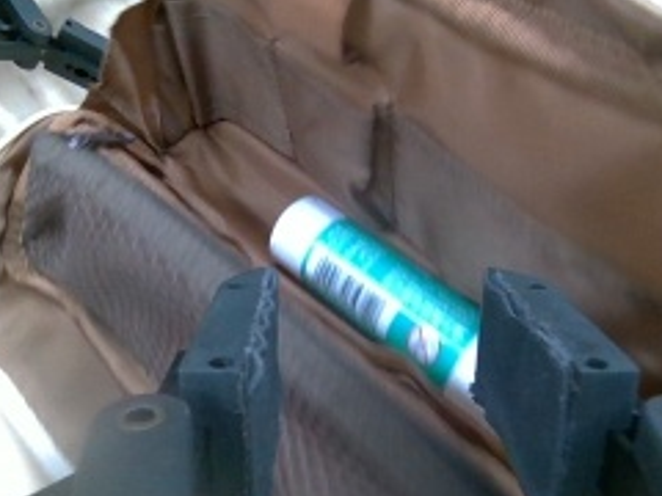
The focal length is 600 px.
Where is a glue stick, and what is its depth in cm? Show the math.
Position in the image: (395, 301)
Edge pixels: (359, 327), (407, 259)
Span in the image = √((407 - 359)² + (327 - 259)²) = 83 px
Physical span ≈ 2.5 cm
Depth = focal length × physical span / span in the image = 600 × 2.5 / 83 = 18.1 cm
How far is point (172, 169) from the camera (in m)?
0.23
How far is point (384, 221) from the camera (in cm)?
19.0
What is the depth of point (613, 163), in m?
0.12
